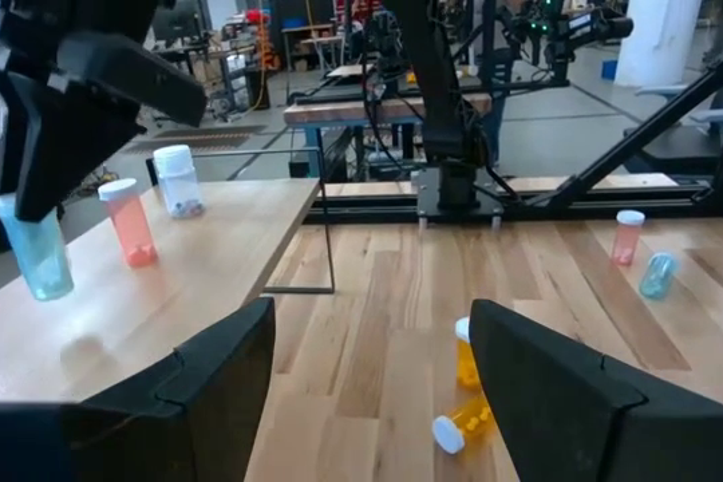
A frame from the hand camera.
(1) Is a rightward move in the image the correct choice for getting from the white cap at (447, 433) to the pink bottle at (117, 193)?
1: yes
2: no
Solution: 2
(2) A caption banner slides in from one edge of the photo. From which edge, top or bottom, must it come to cover the white cap at (447, 433) before the pink bottle at (117, 193)?
1: top
2: bottom
Solution: 2
(3) If a crop box centered on the white cap at (447, 433) were slid until it was centered on the pink bottle at (117, 193), would it slide right or left?
1: right
2: left
Solution: 2
